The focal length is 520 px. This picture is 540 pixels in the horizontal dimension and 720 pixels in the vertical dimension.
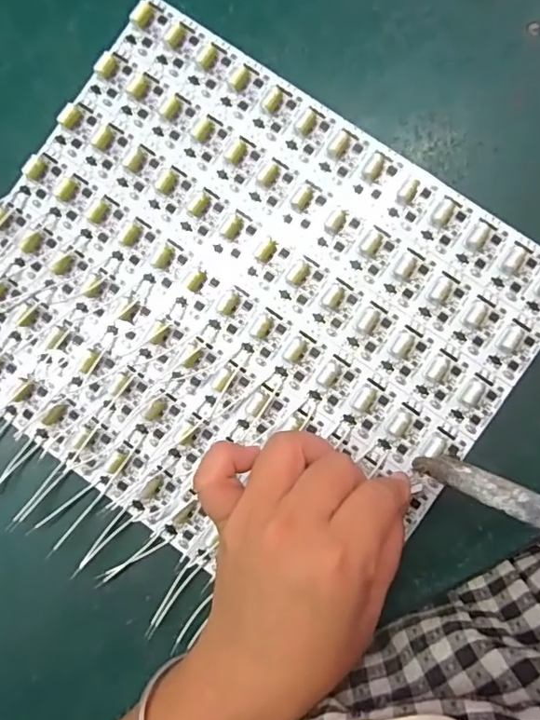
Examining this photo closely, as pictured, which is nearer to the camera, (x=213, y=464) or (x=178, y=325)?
(x=213, y=464)

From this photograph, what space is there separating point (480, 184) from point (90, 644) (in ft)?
1.070

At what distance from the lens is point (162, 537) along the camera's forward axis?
28.7 cm

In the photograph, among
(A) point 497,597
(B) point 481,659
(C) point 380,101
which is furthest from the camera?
(C) point 380,101

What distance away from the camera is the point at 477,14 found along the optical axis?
0.282m

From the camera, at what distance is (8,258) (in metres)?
0.308

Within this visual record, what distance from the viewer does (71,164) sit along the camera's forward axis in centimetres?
30.7

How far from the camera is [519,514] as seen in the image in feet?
0.671

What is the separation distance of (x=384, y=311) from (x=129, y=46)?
0.209 m

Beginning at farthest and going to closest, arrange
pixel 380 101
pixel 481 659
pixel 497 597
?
pixel 380 101 > pixel 497 597 > pixel 481 659

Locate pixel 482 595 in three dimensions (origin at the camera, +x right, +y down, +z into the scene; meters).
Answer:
(0.113, 0.125, 0.263)

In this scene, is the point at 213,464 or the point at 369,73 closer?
the point at 213,464

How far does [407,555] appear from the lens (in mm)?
270

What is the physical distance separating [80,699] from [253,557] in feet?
0.524

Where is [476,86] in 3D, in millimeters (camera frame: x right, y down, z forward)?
(114, -149, 280)

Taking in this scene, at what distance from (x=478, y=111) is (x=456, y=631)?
0.876ft

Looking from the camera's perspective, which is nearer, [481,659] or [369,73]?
[481,659]

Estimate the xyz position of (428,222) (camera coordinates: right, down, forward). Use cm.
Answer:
(8.8, -7.4, 27.8)

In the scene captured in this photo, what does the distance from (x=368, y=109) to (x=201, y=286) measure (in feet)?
0.440

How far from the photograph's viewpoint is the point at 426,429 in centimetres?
27.1

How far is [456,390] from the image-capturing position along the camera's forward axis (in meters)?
0.271

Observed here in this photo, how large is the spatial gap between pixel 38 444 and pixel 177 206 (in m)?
0.154

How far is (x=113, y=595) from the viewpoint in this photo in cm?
28.9
